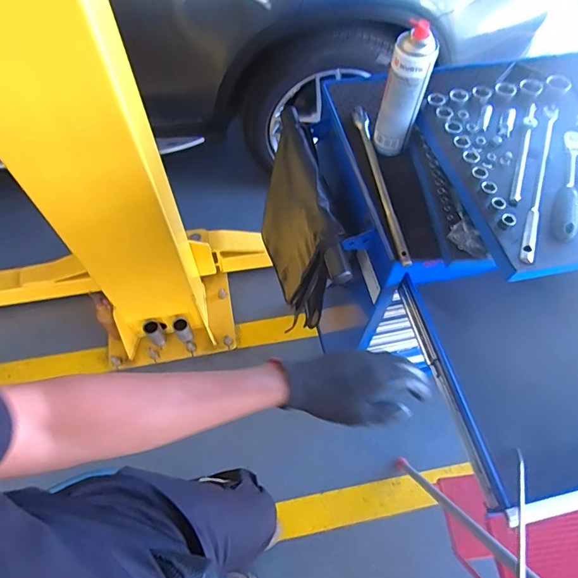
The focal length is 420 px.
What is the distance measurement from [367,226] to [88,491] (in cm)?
56.7

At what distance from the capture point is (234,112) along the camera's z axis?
5.552ft

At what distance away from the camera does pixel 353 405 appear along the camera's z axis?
470 mm

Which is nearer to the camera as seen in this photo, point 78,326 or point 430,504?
point 430,504

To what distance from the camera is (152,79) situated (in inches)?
59.07

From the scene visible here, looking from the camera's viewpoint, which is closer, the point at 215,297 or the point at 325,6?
the point at 325,6

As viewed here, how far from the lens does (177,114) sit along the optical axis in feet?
5.397

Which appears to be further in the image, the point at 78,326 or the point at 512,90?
the point at 78,326

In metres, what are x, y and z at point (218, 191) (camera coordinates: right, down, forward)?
(-0.336, -0.462, 1.979)

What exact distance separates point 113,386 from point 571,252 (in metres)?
0.623

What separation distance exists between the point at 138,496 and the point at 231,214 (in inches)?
65.40

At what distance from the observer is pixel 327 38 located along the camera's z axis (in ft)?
4.707

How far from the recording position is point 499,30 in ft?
4.839

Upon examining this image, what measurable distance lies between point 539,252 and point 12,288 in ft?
5.512

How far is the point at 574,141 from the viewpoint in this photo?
69.2 centimetres

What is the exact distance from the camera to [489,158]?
0.672 m

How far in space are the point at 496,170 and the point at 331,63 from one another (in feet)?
3.574

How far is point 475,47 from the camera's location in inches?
58.86

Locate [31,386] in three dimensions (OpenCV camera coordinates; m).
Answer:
(-0.227, 0.085, 0.365)

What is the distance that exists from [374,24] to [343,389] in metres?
1.390

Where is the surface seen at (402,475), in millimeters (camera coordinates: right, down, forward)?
(380, 626, 1391)

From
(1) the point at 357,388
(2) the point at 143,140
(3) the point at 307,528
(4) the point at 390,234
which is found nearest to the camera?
(1) the point at 357,388

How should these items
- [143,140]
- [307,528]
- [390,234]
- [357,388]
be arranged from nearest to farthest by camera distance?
[357,388] → [390,234] → [307,528] → [143,140]
